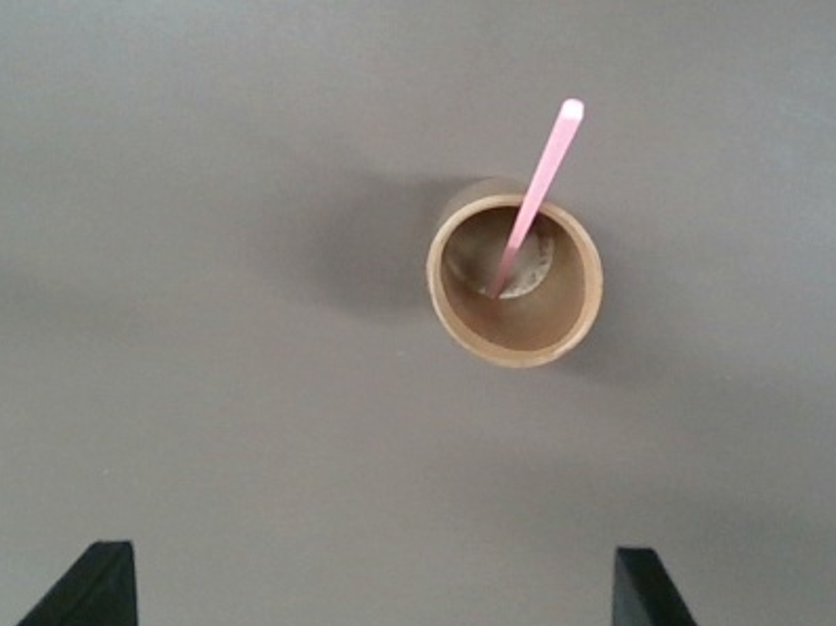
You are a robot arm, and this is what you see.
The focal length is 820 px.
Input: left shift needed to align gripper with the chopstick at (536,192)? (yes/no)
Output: No
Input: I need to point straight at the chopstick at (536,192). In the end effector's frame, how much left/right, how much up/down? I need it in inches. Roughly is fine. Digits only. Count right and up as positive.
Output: 2, 3
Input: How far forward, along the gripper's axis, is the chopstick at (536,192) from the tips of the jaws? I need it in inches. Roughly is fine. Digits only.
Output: 8
